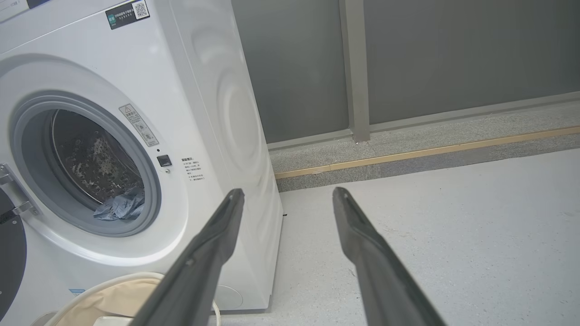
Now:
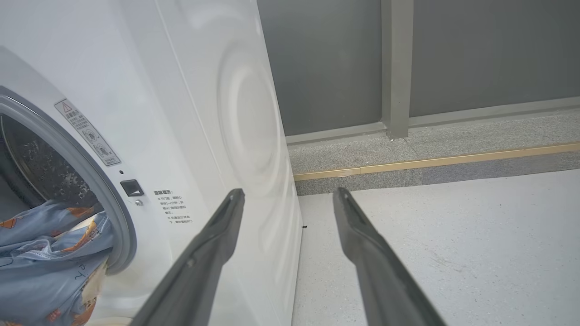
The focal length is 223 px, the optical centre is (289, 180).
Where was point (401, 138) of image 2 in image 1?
[364, 141]
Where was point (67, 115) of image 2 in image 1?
[126, 114]
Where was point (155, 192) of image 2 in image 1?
[182, 159]
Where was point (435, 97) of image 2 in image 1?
[391, 106]
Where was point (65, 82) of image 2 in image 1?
[134, 94]
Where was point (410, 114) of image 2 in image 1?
[371, 121]
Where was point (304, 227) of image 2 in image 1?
[284, 215]
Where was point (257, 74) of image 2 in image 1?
[241, 90]
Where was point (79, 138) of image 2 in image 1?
[132, 129]
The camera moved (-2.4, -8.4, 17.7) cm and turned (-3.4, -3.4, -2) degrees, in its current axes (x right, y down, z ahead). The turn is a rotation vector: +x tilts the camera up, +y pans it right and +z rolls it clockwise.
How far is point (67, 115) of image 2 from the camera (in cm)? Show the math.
In image 1: (126, 114)
Lens distortion: too large to triangulate
Estimated depth ≈ 23.8 cm
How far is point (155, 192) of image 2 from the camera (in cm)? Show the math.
In image 1: (182, 159)
Lens distortion: small
Without the rotation = (182, 159) rotated by (3.4, 3.4, 2) degrees = (198, 143)
Disparity in y = 143 − 192 = -49 px
Pixels from centre = 143 − 180 = -37 px
Depth = (focal length × move down − pixels from centre × move ahead) / disparity = (223 × (-8.4) − (-37) × 17.7) / (-49) = (-1873.2 − (-654.9)) / (-49) = -1218.3 / (-49) = 24.9 cm
